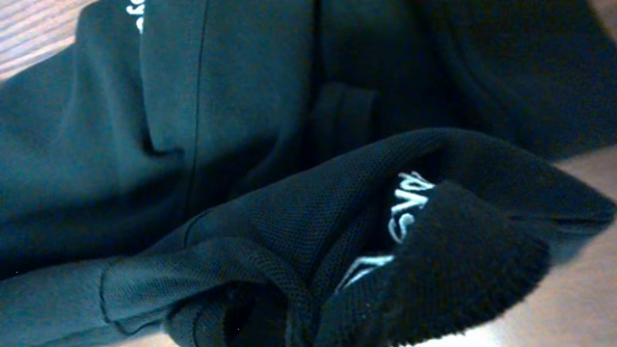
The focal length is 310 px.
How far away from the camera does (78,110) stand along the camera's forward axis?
17.1 cm

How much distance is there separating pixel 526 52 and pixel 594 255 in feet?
0.309

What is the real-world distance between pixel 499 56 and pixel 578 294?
0.112m

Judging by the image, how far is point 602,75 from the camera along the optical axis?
0.416 feet

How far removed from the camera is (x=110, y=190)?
167 millimetres

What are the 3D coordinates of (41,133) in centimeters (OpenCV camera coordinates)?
(-15.6, -2.3, 18.3)

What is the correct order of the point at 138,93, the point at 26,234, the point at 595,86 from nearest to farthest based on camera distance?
the point at 595,86
the point at 138,93
the point at 26,234

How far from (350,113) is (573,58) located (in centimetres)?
9.5

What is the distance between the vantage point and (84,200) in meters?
0.173

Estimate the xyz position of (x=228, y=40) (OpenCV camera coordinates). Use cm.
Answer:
(-3.4, -5.8, 13.7)

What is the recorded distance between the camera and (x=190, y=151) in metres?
0.147

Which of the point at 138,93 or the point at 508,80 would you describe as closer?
the point at 508,80

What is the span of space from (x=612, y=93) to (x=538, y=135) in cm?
3.2

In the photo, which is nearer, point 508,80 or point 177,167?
point 508,80

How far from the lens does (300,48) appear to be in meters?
0.135

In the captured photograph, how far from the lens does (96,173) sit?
0.559 feet

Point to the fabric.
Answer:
[288,240]

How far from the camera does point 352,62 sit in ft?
0.459
